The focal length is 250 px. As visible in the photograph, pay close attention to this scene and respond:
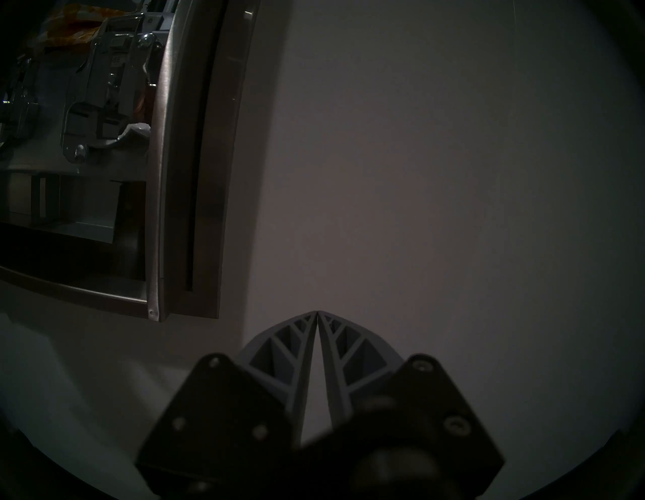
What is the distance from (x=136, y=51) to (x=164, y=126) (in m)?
0.055

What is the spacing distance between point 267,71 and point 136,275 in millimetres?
188

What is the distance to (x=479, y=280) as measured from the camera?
0.246m

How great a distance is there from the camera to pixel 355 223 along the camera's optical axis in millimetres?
220

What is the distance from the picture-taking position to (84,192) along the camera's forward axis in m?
0.142

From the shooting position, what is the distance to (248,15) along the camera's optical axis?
0.153m

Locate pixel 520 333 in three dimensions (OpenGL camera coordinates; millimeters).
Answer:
(252, -106, -267)

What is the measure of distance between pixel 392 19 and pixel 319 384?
36.4 cm

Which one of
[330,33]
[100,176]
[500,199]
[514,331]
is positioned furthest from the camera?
[514,331]

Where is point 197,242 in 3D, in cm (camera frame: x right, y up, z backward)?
(-10.0, 0.4, -19.8)

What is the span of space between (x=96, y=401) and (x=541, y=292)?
1.817ft

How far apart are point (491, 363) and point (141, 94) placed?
1.395 ft

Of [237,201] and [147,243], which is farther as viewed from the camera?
[237,201]

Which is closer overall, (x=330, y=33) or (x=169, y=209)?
(x=169, y=209)

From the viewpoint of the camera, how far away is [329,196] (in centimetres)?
21.3

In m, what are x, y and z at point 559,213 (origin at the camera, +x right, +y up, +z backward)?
(0.284, 0.041, -0.240)

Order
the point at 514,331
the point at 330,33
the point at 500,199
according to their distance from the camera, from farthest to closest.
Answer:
1. the point at 514,331
2. the point at 500,199
3. the point at 330,33

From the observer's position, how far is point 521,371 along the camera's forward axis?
0.281 m

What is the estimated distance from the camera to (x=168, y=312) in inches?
6.65

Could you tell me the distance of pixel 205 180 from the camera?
185 millimetres

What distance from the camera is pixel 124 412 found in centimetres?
23.1

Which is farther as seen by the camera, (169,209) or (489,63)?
(489,63)

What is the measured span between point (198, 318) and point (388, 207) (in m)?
0.203
